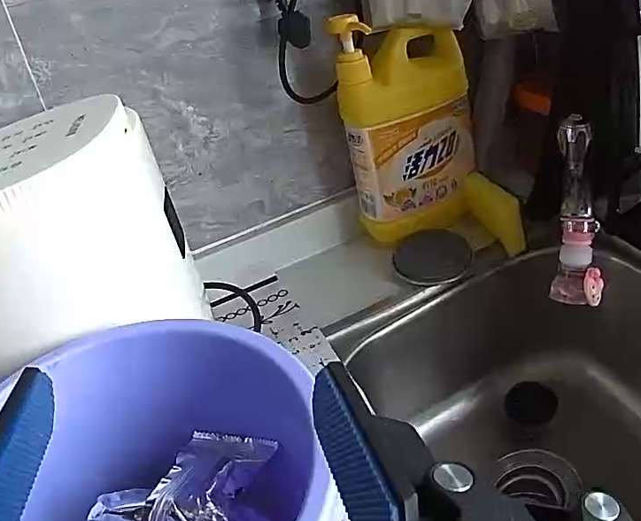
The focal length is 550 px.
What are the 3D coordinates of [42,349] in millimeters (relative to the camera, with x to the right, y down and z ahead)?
(-160, 55, 286)

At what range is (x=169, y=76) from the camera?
18.86 inches

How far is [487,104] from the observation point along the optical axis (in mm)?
593

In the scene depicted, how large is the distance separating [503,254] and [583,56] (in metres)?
0.232

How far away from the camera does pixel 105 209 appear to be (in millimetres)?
281

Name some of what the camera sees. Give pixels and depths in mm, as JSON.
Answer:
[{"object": "basin", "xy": [144, 378], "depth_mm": 285}, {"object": "steel sink", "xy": [578, 385], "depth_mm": 554}, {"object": "yellow detergent bottle", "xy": [410, 129], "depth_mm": 523}]

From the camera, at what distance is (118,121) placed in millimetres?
312

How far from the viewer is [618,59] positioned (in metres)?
0.489

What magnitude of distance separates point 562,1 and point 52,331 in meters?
0.577

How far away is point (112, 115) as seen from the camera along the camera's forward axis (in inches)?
12.48

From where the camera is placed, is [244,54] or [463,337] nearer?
[244,54]

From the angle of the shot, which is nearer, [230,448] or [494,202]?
[230,448]

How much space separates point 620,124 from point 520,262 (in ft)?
0.605

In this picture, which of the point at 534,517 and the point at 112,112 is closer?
the point at 534,517

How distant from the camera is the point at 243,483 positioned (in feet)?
0.924

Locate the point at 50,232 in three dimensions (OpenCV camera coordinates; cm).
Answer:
(-14.2, -1.4, 26.3)

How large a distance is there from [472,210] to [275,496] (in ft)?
1.322

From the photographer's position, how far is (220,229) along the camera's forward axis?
0.569 meters
